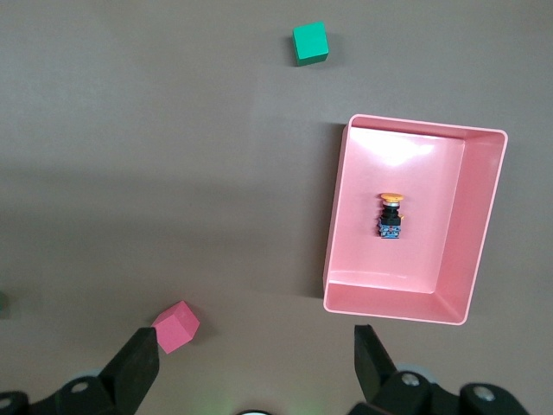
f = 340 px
Q: Would you mind estimating how wide the green cube is? Answer in a sentence.
A: A grasp on the green cube requires a jaw opening of about 5.0 cm.
Q: What's the distance to the green cube from the camera position? Answer in a sentence.
A: The green cube lies at roughly 52.3 cm from the camera.
Q: Distance, the green cube at (309, 36) to the pink bin at (417, 276)? Answer in a sentence.
A: The actual distance between the green cube at (309, 36) and the pink bin at (417, 276) is close to 47.4 cm.
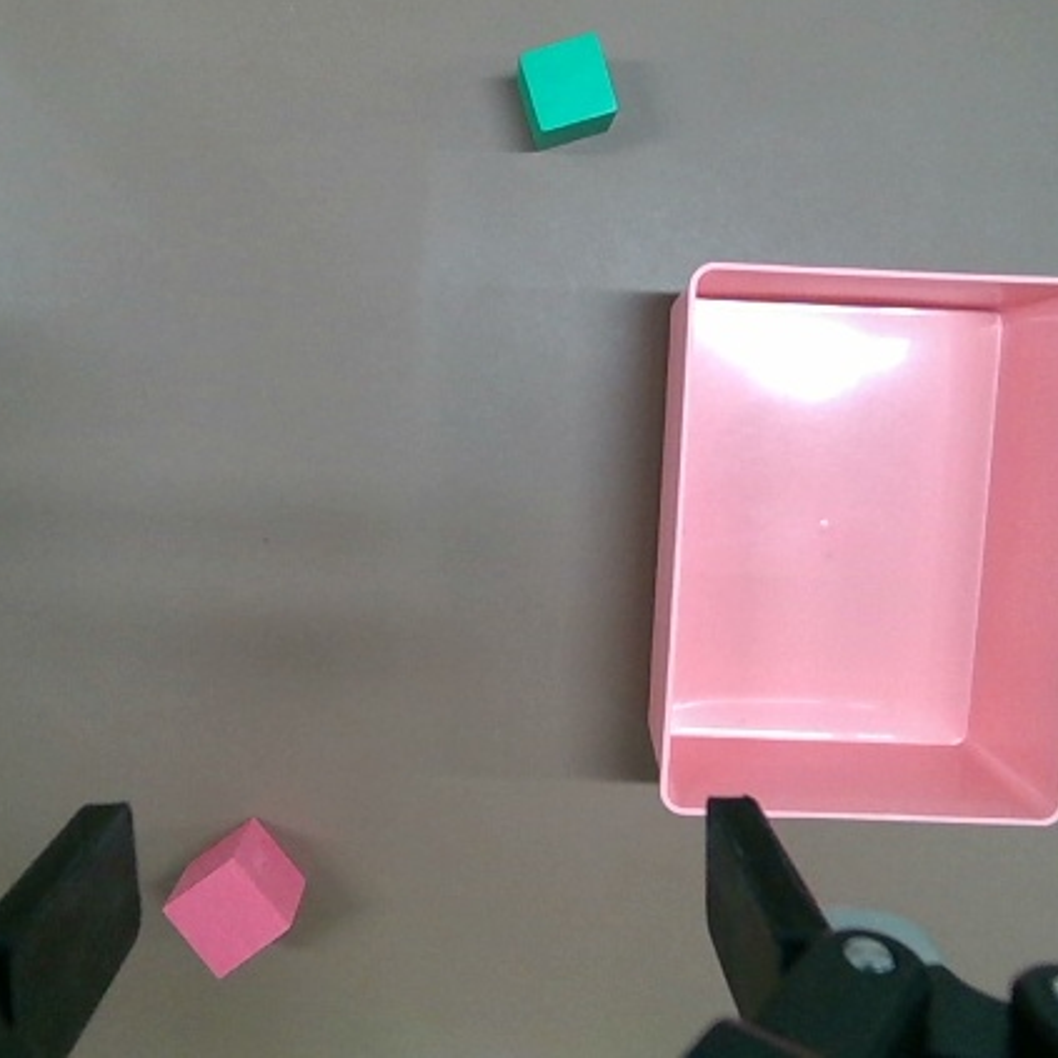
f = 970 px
Q: What's the distance to the green cube at (566, 83) from the camera position? Answer in a sentence.
A: The green cube at (566, 83) lies at roughly 57.8 cm from the camera.
Q: Distance, the pink bin at (884, 433) to the green cube at (566, 83)? Answer in a sentence.
A: The actual distance between the pink bin at (884, 433) and the green cube at (566, 83) is close to 30.9 cm.
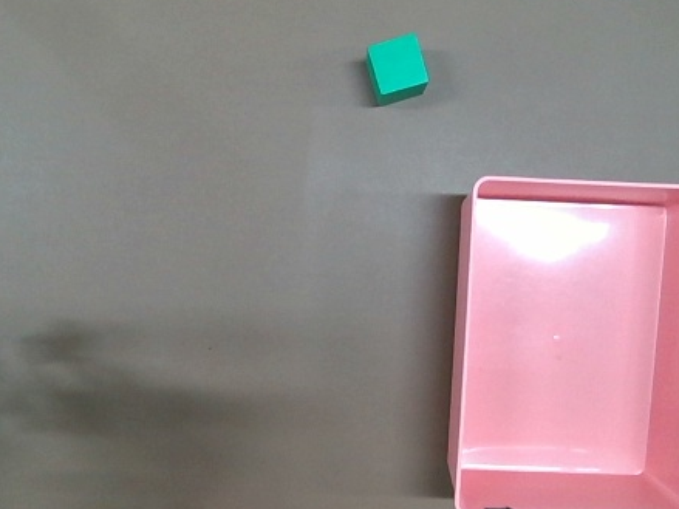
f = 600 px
Q: What's the distance to the pink bin from the camera position? Answer in a sentence.
A: The pink bin lies at roughly 64.5 cm from the camera.
Q: Distance, the pink bin at (593, 286) to the green cube at (396, 65)? Answer in a sentence.
A: The actual distance between the pink bin at (593, 286) and the green cube at (396, 65) is close to 31.2 cm.
